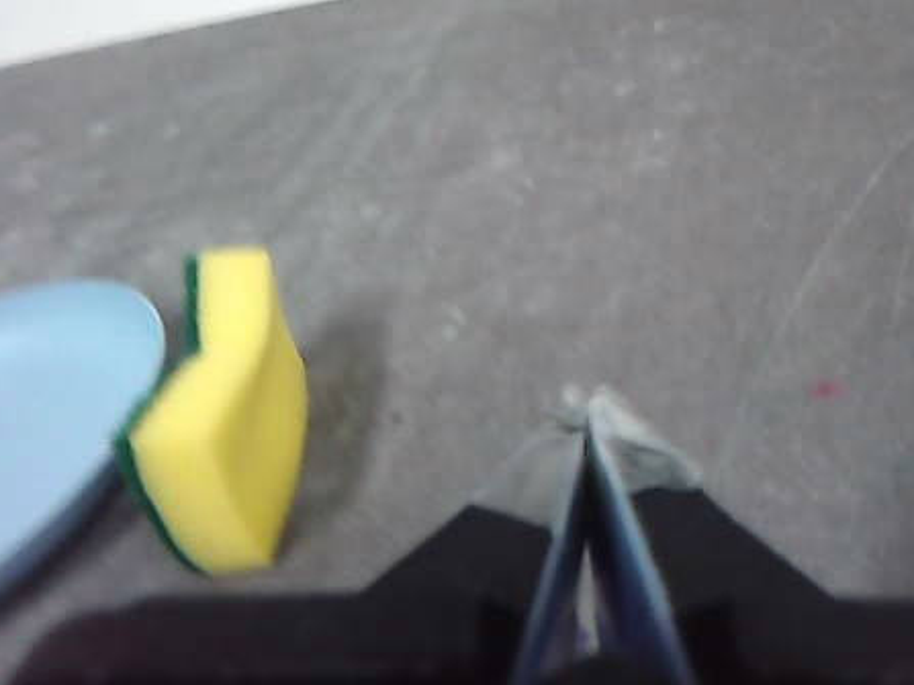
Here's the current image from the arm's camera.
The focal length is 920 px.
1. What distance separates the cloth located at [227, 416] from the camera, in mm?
About 285 mm.
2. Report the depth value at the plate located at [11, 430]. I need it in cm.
About 39.3 cm.
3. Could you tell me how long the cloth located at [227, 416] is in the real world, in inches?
About 4.3 in.
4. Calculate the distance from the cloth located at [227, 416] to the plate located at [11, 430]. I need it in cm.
About 17.4 cm.
